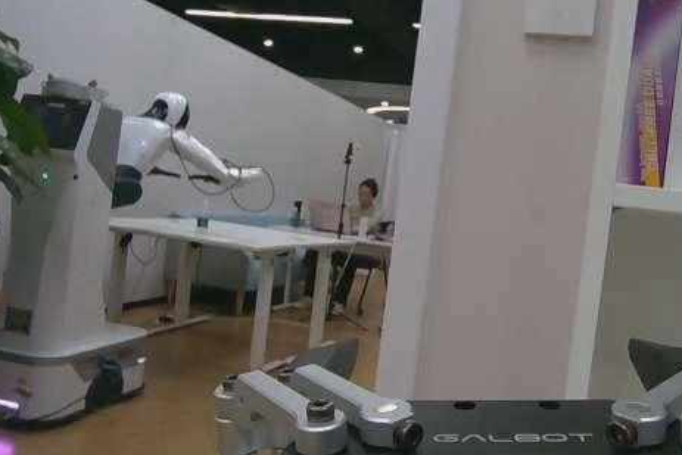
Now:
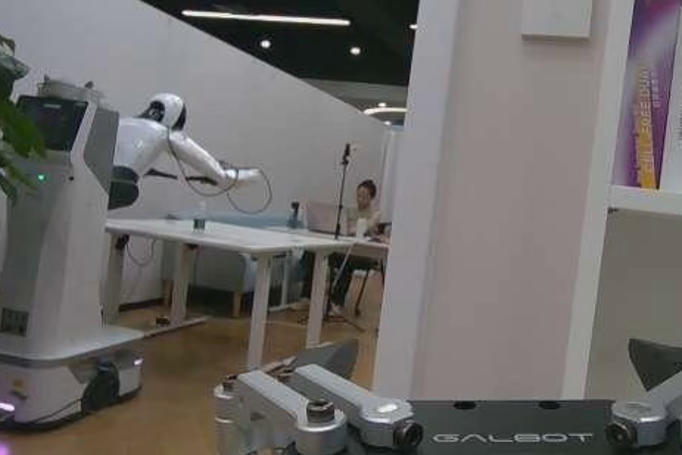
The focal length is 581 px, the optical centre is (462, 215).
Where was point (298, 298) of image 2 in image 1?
[300, 297]
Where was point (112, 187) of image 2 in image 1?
[116, 186]
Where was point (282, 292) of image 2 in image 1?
[284, 291]
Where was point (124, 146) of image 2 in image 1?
[127, 145]
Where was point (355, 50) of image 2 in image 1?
[358, 49]
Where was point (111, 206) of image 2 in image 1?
[114, 205]
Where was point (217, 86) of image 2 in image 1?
[220, 85]
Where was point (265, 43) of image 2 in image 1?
[268, 42]
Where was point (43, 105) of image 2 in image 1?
[47, 104]
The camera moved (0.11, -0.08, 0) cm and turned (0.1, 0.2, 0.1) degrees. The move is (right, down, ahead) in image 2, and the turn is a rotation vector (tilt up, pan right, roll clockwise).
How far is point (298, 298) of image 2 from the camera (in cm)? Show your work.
Same point in image 1: (300, 297)
Lens distortion: small
With the camera's turn undone = (300, 297) rotated by (-0.1, -0.2, -0.1) degrees = (298, 298)
Disparity in x = 298 − 298 = 0 px, too small to triangulate
Depth by eye ≈ 490.2 cm
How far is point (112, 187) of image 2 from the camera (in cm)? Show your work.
Same point in image 1: (116, 186)
Lens distortion: small
With the camera's turn undone = (116, 186) rotated by (-0.1, -0.2, -0.1) degrees = (113, 188)
Disparity in x = 113 − 112 = 1 px, too small to triangulate
Depth by eye ≈ 244.7 cm
